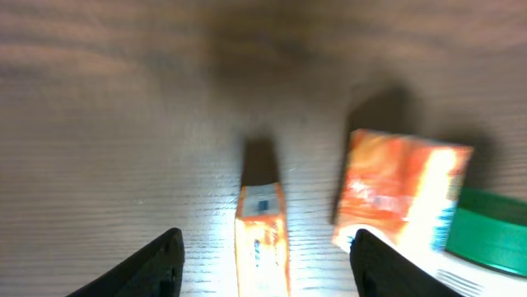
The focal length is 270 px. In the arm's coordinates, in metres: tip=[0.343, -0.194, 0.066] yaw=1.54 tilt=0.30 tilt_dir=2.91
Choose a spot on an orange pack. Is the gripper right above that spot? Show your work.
Orange pack: at (262, 244)
Spot straight below the gripper: (259, 208)
Error right in the picture ~ 0.001 m
Error up in the picture ~ -0.015 m
Picture right, in the arm's axes = (cos(yaw), sin(yaw)) = (cos(1.54), sin(1.54)) = (0.031, 1.000)
Picture up, in the arm's axes = (-sin(yaw), cos(yaw)) = (-1.000, 0.031)
Move = error right * picture right + error up * picture up = 0.001 * (0.031, 1.000) + (-0.015) * (-1.000, 0.031) = (0.015, 0.001) m
Target = tip + move = (0.343, -0.194) + (0.015, 0.001) = (0.358, -0.193) m
Distance to move = sqrt(0.015**2 + 0.001**2) = 0.015 m
Lined up (within 0.02 m)? 0.015 < 0.02, so yes
